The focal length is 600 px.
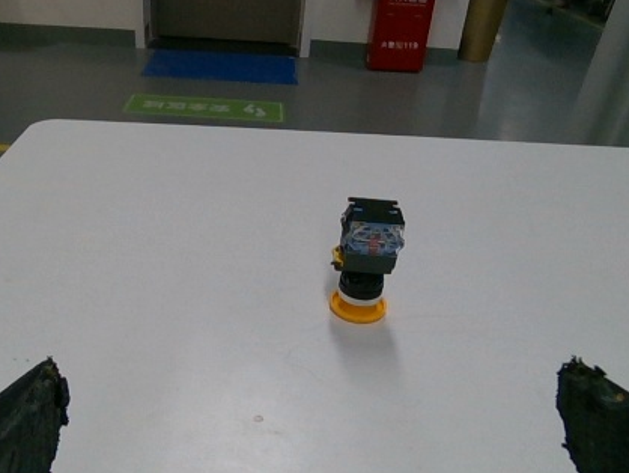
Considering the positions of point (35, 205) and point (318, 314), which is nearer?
point (318, 314)

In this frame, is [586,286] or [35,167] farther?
[35,167]

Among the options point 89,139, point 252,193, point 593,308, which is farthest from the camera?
point 89,139

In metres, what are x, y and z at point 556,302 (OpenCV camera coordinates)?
(0.172, 0.047, 0.448)

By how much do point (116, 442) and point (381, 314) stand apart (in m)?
0.19

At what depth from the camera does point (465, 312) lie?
42.3 centimetres

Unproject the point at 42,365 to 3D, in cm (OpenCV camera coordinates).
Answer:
(-4.3, 2.1, 9.1)

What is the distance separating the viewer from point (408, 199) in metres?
0.58

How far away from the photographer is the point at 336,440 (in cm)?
30.4

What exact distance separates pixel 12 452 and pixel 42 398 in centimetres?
1.0

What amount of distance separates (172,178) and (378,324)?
0.27m

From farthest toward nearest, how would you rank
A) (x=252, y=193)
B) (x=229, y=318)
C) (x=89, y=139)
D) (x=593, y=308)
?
(x=89, y=139), (x=252, y=193), (x=593, y=308), (x=229, y=318)

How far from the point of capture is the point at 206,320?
1.255 feet

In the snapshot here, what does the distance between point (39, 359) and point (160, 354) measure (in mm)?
70

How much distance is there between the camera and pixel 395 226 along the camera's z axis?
36.7 cm

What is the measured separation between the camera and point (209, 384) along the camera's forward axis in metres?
0.33

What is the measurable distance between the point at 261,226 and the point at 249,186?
0.08m

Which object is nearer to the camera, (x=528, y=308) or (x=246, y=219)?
(x=528, y=308)

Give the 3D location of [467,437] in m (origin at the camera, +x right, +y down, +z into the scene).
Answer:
(0.079, 0.104, 0.317)

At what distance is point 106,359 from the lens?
339 mm

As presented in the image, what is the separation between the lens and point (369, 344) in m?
0.38

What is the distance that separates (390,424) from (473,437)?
1.68 inches

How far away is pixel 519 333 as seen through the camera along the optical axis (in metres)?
0.41
